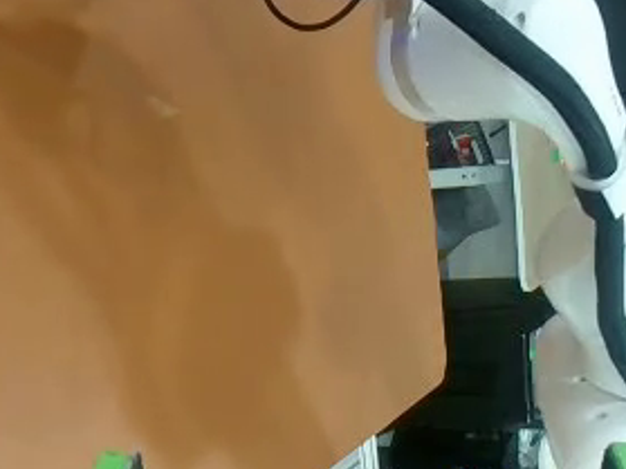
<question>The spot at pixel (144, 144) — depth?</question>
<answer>60 cm or so.</answer>
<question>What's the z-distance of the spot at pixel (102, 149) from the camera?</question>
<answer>Somewhere near 56 cm.</answer>
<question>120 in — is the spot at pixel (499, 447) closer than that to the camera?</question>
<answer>yep</answer>
